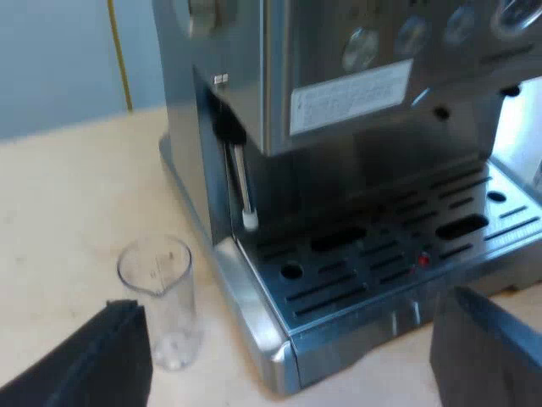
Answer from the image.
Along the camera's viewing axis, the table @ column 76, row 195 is 23.0 in out.
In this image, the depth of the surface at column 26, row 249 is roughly 20.7 in.
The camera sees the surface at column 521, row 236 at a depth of 18.4 in.
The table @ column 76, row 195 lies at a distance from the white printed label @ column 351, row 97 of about 16.3 in.
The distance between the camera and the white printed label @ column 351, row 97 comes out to 10.6 in.
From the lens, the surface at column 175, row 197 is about 22.4 in away.
